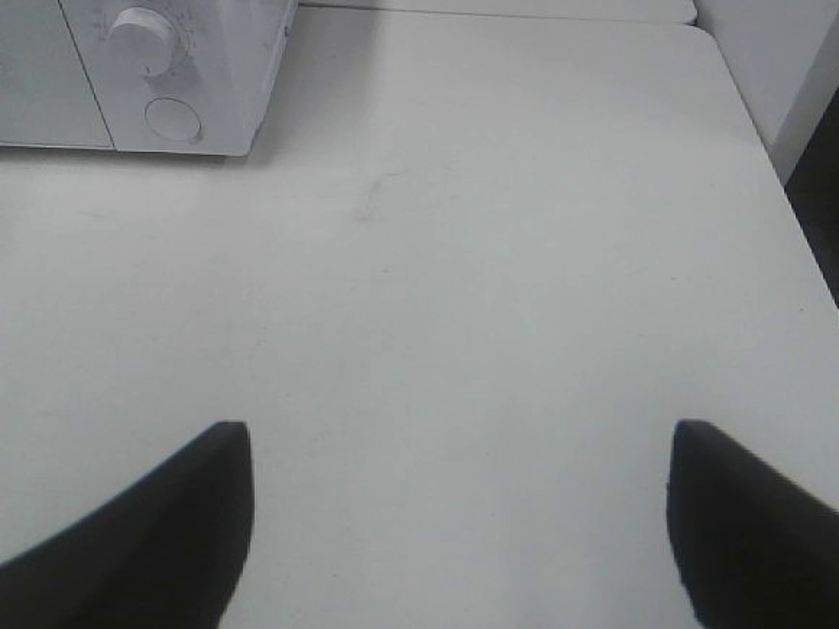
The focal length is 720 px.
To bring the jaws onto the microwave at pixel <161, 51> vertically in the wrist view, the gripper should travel 4.6 centimeters up.
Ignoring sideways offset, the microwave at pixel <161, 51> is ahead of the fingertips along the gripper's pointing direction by 35.7 centimeters.
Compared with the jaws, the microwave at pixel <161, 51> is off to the left.
